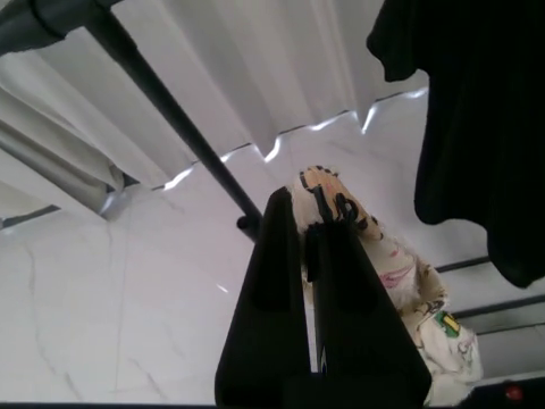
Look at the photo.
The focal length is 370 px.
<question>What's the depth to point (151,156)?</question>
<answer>152.2cm.</answer>
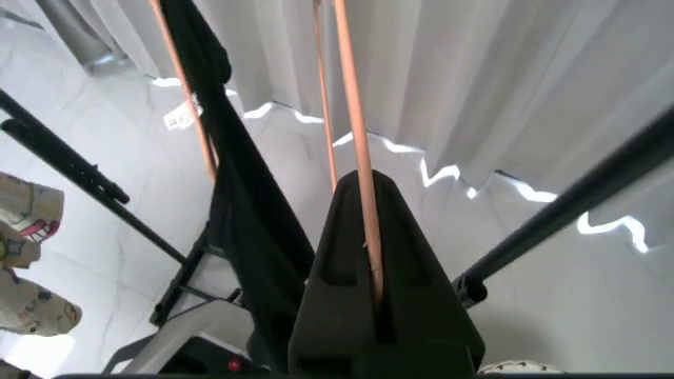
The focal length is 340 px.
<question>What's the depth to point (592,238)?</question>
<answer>125.0cm.</answer>
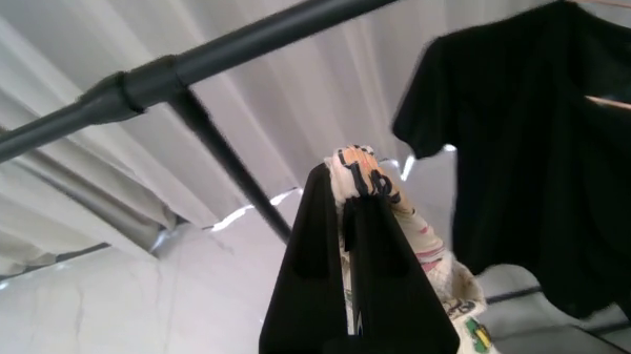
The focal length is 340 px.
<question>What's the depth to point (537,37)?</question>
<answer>34.9cm.</answer>
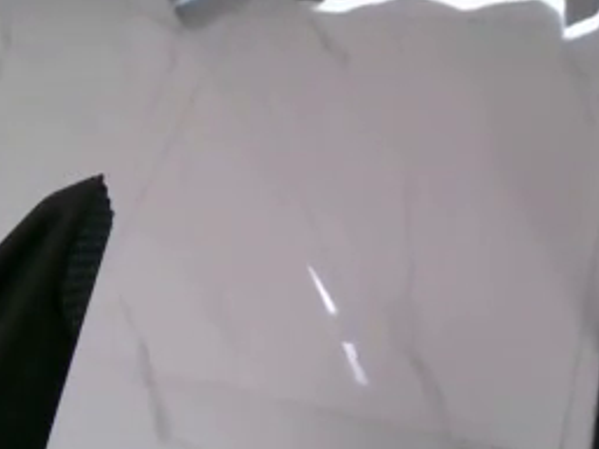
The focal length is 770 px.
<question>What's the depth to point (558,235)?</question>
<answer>113.6cm.</answer>
